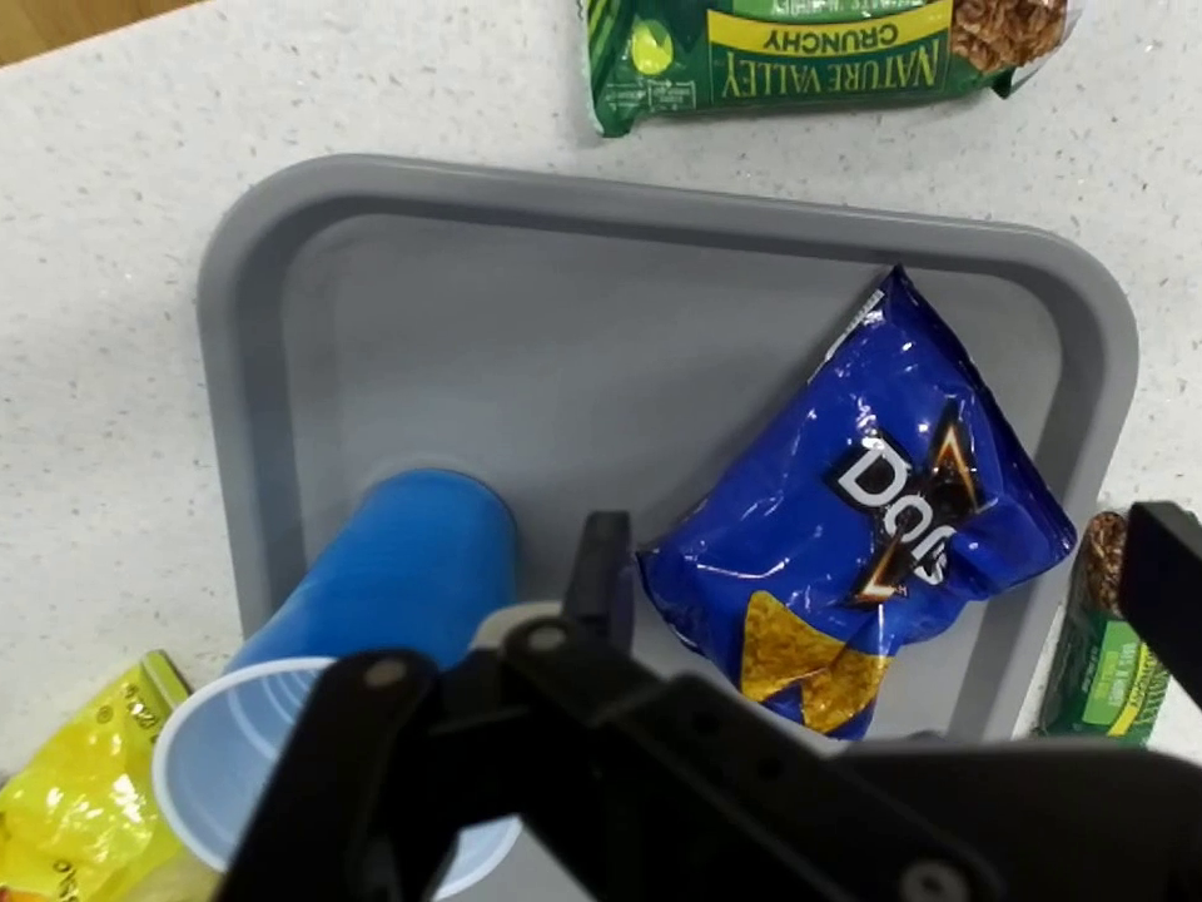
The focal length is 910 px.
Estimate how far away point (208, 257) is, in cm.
27.3
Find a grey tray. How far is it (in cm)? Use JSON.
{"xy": [544, 333], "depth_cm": 30.6}
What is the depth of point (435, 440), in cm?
32.3
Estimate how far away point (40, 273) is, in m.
0.29
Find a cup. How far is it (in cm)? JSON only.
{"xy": [411, 578], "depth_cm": 25.7}
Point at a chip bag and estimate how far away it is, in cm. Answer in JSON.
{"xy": [878, 515], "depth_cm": 28.6}
